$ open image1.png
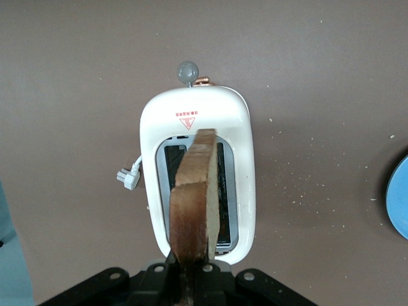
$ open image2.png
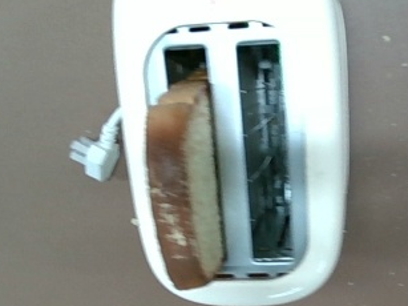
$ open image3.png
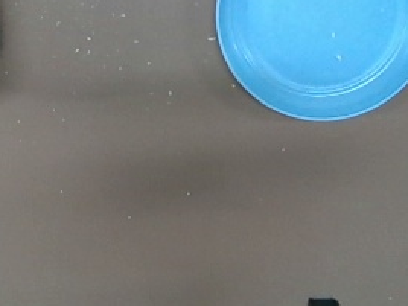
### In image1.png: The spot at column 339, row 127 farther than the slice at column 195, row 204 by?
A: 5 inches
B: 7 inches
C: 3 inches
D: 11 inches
D: 11 inches

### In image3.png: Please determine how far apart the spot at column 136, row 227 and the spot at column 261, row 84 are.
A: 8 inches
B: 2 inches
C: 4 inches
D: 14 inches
A: 8 inches

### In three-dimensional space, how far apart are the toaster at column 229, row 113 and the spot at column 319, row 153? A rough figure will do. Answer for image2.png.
2 inches

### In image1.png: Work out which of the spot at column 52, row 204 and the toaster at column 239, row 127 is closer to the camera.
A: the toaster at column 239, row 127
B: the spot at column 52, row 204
A: the toaster at column 239, row 127

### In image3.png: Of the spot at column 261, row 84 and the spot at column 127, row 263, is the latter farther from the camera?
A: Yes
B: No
A: Yes

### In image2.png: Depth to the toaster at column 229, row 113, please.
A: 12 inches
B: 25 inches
A: 12 inches

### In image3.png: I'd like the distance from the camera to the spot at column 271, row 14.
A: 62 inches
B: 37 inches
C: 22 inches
C: 22 inches

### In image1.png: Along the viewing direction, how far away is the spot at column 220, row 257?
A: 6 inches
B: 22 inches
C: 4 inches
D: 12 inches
D: 12 inches

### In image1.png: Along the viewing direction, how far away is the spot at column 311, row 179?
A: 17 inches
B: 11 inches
A: 17 inches

